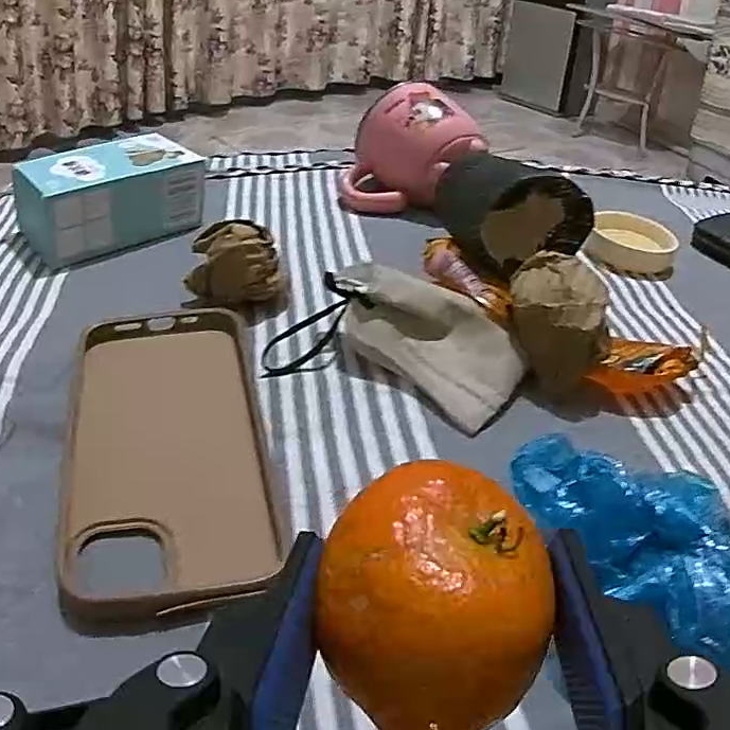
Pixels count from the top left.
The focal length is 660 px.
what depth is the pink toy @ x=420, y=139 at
The pink toy @ x=420, y=139 sits 40 cm from the camera.
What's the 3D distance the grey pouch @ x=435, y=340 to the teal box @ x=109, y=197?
Straight-line distance, the grey pouch @ x=435, y=340 to the teal box @ x=109, y=197: 21 cm.
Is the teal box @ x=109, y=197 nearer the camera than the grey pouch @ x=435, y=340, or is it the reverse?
In this photo, of the teal box @ x=109, y=197 and the grey pouch @ x=435, y=340, the one closer to the camera is the grey pouch.
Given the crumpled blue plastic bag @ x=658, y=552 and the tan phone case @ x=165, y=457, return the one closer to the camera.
Between the crumpled blue plastic bag @ x=658, y=552 and the tan phone case @ x=165, y=457, the one more in the foreground is the crumpled blue plastic bag.
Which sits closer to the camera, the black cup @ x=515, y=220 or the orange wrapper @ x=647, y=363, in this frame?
Comparing how far the black cup @ x=515, y=220 and the orange wrapper @ x=647, y=363 are from the camera, the nearer is the orange wrapper.
